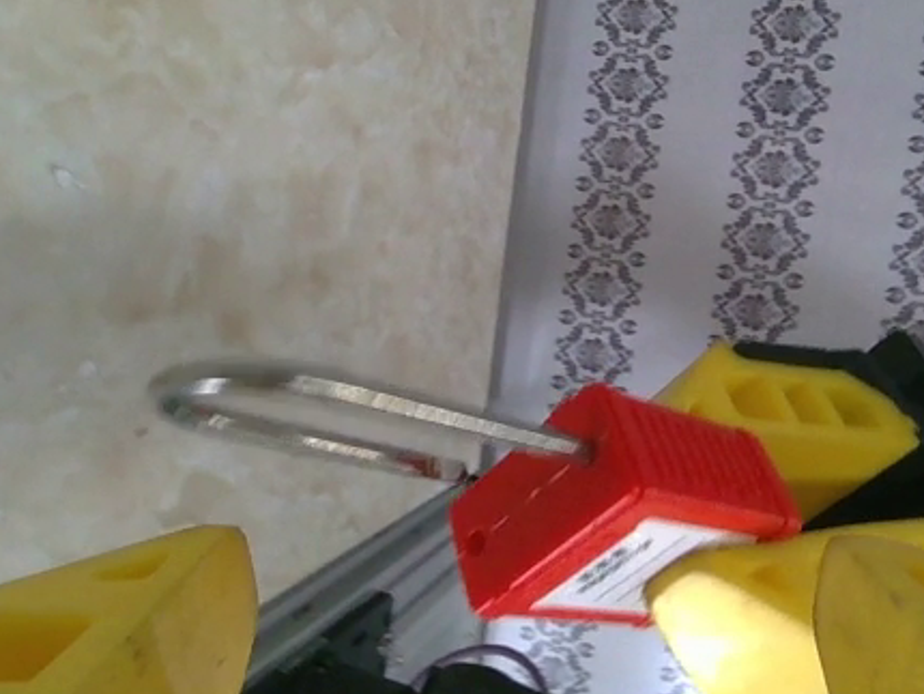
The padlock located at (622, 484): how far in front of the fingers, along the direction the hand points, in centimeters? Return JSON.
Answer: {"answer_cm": 2.4}
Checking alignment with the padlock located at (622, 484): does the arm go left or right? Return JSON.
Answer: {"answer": "right"}
